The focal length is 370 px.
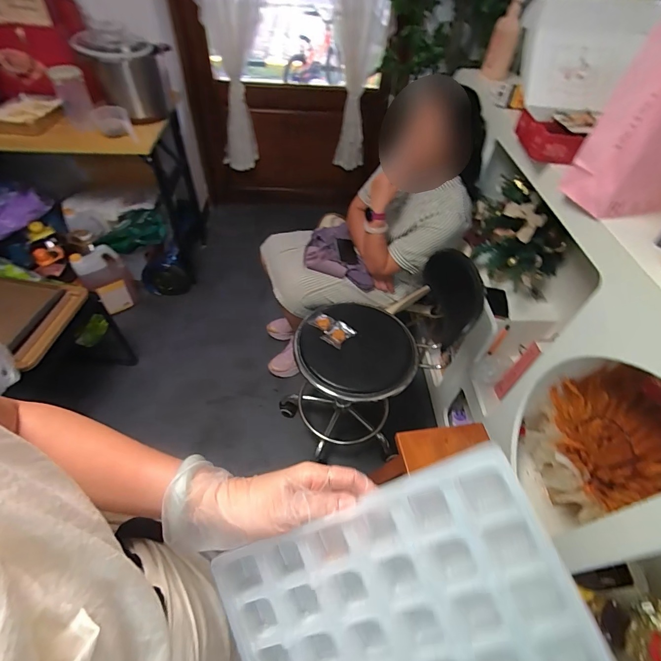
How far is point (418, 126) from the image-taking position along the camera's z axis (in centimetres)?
98.3

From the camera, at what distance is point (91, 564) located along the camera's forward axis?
18.9 cm

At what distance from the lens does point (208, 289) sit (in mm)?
1977

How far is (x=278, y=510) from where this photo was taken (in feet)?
0.923

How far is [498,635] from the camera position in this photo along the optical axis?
9.63 inches

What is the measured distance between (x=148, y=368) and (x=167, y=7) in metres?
1.637

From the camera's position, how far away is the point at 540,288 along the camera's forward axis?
1238 millimetres

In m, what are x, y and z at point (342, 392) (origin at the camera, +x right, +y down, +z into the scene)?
(0.034, 0.173, 1.034)

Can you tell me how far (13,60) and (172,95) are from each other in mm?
622

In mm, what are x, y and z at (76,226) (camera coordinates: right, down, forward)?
(-1324, -541, 1925)

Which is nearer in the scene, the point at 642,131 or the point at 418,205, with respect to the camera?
the point at 642,131

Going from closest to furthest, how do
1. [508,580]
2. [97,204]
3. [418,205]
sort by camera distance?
[508,580]
[418,205]
[97,204]

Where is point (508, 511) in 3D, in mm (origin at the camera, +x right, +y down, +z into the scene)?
(118, 119, 244)

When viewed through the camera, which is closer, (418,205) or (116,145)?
(418,205)

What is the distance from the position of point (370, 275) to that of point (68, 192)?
166.6 cm

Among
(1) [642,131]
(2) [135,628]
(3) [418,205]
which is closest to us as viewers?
(2) [135,628]

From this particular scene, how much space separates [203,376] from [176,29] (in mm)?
1640

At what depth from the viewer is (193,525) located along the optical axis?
0.285 meters

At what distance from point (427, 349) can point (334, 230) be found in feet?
2.231

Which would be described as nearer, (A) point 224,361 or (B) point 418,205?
(B) point 418,205

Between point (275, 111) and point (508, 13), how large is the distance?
4.284 ft

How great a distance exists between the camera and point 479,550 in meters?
0.253

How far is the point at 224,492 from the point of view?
0.296 metres
